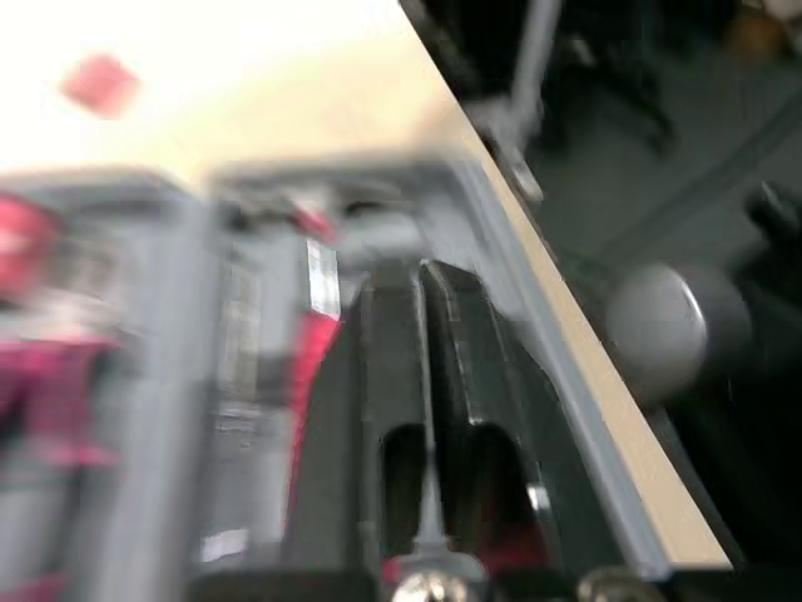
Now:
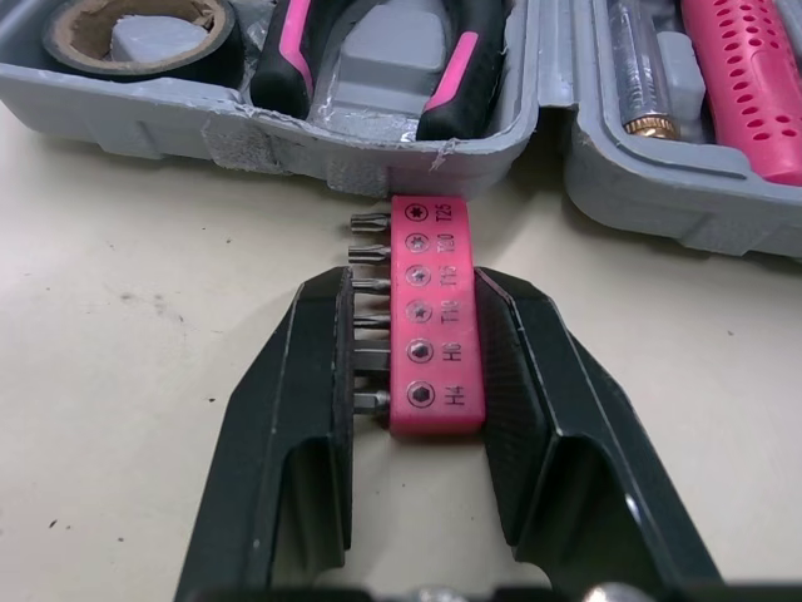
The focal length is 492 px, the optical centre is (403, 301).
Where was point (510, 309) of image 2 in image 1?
on the gripper
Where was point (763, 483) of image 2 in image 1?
out of view
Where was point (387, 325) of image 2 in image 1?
moved
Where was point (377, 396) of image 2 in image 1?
moved
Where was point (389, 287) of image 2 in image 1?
moved
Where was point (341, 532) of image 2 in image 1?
on the gripper
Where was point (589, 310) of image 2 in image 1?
out of view
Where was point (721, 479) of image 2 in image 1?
out of view
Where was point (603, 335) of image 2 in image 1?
out of view
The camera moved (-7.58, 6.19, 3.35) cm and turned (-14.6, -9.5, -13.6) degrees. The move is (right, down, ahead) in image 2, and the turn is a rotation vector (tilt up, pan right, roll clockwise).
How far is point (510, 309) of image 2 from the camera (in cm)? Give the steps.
Match in image 1: it moves with the camera, so can't triangulate
Depth ≈ 7.6 cm
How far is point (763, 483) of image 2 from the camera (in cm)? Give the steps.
Match in image 1: out of view, so can't triangulate
Depth ≈ 8.7 cm
